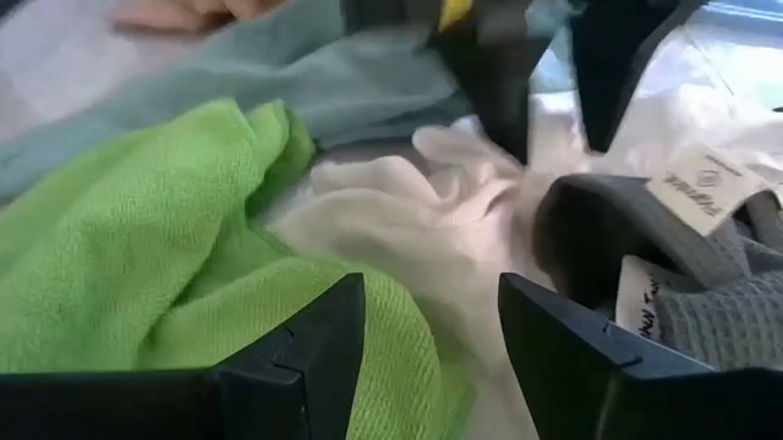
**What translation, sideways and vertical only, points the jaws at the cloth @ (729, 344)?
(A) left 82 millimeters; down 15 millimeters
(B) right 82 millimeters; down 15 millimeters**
B

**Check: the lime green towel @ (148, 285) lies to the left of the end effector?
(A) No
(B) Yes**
B

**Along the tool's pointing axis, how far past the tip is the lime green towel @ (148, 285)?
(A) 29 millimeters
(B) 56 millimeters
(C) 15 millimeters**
A

